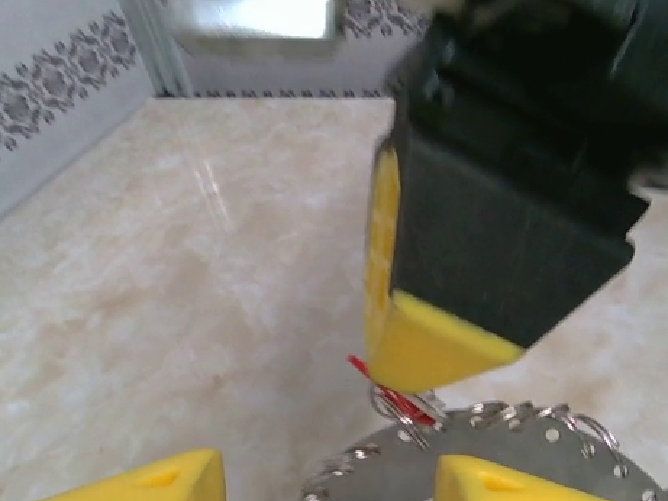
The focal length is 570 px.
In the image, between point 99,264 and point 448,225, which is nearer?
point 448,225

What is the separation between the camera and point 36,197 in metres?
0.598

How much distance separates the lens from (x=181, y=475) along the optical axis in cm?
8.0

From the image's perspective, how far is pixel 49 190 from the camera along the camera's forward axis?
605 mm

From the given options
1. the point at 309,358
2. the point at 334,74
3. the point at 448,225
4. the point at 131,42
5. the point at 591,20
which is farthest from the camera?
the point at 131,42

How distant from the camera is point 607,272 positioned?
0.130m

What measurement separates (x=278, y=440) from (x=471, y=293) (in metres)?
0.216

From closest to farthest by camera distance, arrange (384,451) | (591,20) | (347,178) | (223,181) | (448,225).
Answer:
(591,20)
(448,225)
(384,451)
(347,178)
(223,181)

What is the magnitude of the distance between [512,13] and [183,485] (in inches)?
3.97

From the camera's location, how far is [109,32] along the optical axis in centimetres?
72.4

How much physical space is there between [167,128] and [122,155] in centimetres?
6.5

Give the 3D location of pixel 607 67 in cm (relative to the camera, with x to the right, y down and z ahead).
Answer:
(4.9, -3.3, 10.3)

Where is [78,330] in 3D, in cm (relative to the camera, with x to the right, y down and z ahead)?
(-19.0, 6.0, 41.7)

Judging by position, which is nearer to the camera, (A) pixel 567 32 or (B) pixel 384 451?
(A) pixel 567 32

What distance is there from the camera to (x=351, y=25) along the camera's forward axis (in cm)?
66.5

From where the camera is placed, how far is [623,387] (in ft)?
0.979

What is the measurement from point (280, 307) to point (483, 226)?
28.2 cm

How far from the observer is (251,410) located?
1.091 ft

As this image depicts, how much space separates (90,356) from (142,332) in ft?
0.128

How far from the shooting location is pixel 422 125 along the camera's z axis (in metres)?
0.128

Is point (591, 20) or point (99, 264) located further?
point (99, 264)

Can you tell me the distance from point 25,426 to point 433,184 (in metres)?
0.343

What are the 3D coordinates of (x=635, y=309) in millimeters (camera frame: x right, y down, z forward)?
(178, 35, 337)
